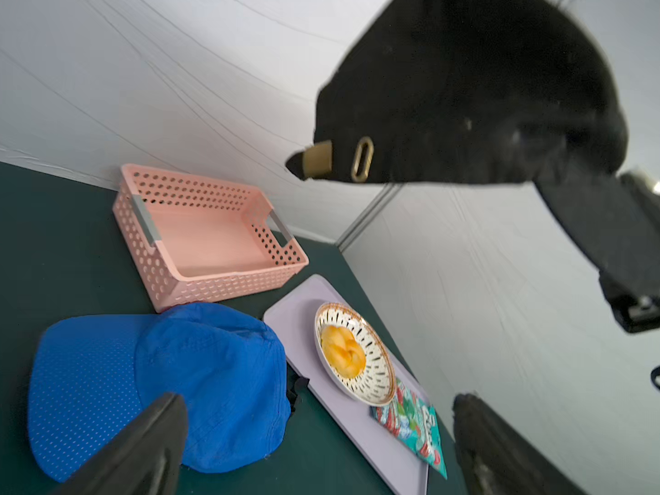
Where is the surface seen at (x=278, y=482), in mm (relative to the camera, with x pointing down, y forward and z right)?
(267, 379, -63)

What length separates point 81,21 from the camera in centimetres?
34.6

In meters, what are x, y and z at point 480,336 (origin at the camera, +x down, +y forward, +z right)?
(0.192, 0.733, 0.348)

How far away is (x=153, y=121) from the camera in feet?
1.54

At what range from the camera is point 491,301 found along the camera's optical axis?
0.73 meters

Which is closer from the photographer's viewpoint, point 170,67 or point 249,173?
point 170,67

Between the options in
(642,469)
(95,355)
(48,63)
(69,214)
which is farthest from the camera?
(642,469)

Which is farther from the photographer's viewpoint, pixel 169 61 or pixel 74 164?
pixel 74 164

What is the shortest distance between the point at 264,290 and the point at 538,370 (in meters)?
0.58

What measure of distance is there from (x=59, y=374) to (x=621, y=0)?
109.9 cm

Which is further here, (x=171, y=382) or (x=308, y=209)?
(x=308, y=209)

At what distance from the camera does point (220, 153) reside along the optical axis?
568 millimetres

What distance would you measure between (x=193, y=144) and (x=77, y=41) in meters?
0.20

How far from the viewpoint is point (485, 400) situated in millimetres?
710

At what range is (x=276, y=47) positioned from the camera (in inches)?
18.89

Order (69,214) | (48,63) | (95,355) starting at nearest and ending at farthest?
(95,355) → (48,63) → (69,214)

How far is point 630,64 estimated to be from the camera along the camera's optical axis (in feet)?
2.06

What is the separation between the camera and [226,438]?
32.4 cm

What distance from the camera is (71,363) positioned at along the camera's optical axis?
0.28 metres

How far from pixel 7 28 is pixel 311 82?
1.333 ft

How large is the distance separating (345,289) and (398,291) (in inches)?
6.38

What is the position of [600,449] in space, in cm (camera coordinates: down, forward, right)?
(34.3, 58.9, 49.2)

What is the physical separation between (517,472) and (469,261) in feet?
2.50
